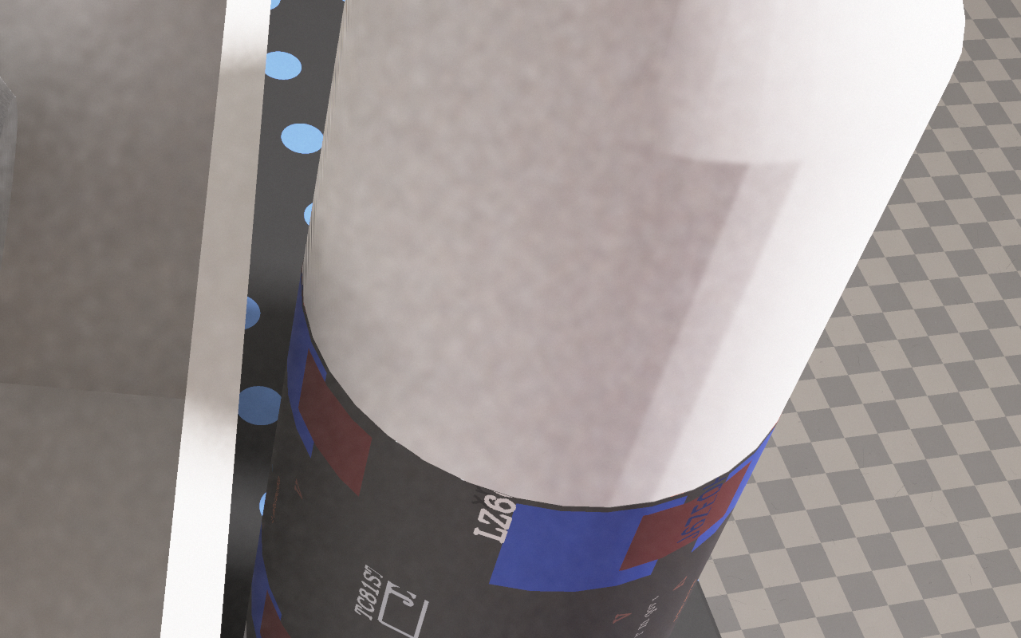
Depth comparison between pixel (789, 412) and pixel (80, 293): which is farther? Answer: Pixel (789, 412).
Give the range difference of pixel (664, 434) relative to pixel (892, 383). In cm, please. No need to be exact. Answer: About -129 cm.
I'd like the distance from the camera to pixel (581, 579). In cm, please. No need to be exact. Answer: About 30 cm.
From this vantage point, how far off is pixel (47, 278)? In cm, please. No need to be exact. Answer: About 43 cm.
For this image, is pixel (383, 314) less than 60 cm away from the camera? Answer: Yes.
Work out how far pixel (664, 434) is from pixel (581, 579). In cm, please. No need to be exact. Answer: About 4 cm.
